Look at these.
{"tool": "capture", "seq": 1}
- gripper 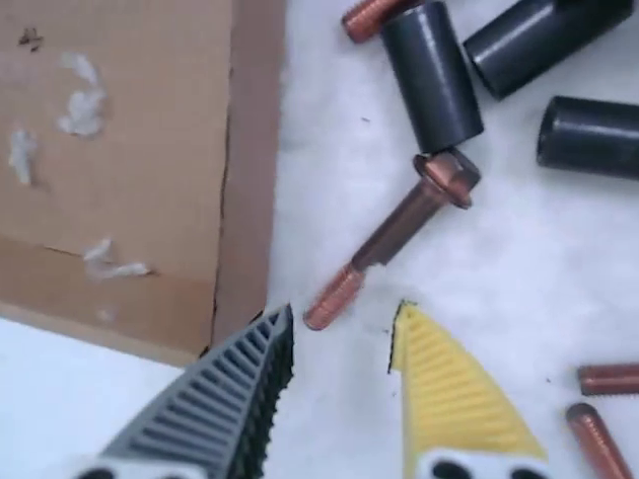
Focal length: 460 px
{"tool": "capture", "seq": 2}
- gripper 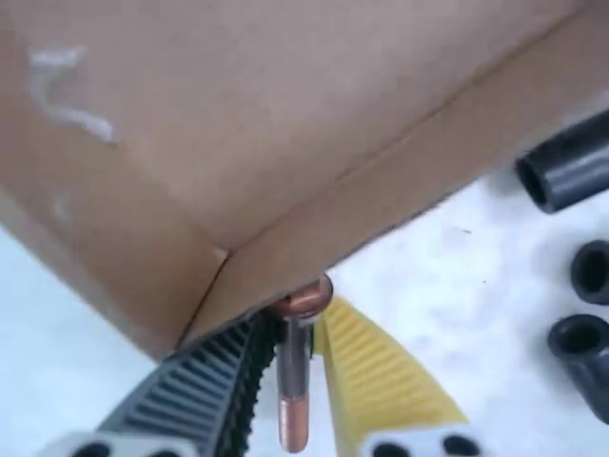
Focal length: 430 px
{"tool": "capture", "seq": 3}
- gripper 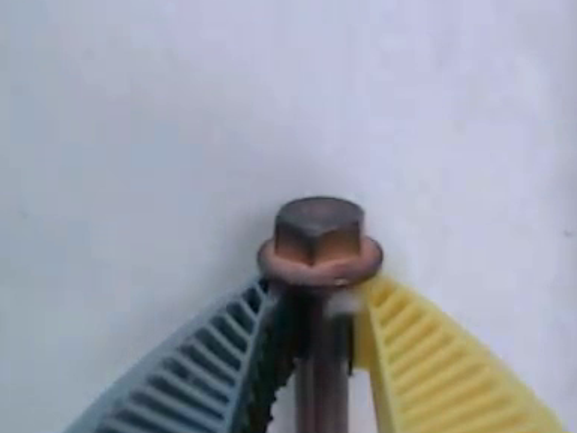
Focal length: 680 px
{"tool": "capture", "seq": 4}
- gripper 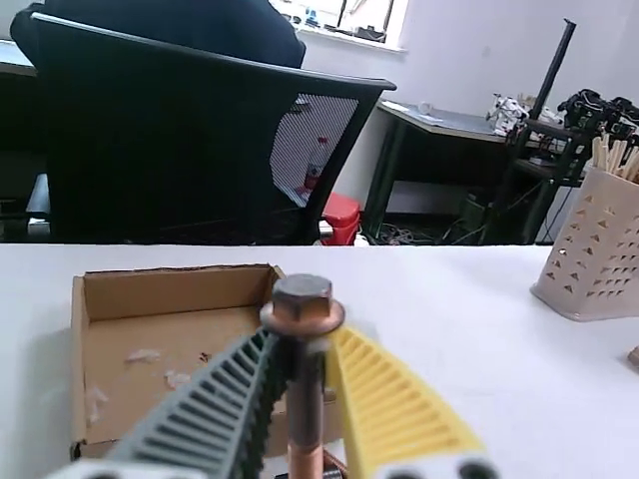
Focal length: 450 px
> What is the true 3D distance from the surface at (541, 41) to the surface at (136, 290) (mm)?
2767
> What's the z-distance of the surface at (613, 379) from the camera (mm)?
431
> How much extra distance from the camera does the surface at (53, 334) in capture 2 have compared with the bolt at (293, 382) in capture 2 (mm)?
36
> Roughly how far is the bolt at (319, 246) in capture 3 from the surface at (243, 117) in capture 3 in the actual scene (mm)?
46
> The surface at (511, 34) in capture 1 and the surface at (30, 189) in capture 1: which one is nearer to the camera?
surface at (511, 34) in capture 1
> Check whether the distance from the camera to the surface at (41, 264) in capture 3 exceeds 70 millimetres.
Yes
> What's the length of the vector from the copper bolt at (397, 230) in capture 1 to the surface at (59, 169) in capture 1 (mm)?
144
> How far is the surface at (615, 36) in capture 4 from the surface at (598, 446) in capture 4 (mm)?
2997
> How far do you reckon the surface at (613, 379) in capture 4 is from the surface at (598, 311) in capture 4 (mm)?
129
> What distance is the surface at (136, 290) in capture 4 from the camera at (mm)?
386
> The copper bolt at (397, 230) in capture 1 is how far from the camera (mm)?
144
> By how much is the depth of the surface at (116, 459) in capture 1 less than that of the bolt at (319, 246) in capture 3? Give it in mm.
38
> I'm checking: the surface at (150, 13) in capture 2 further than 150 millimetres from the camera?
No
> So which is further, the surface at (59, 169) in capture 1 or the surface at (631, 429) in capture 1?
surface at (59, 169) in capture 1
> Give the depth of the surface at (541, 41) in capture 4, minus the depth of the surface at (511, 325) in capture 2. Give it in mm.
2348
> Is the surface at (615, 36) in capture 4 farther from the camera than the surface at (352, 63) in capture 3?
Yes
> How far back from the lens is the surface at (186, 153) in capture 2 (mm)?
124
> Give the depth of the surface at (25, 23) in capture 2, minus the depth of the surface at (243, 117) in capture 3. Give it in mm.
-39
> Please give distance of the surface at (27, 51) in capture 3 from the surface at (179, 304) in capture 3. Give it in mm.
66
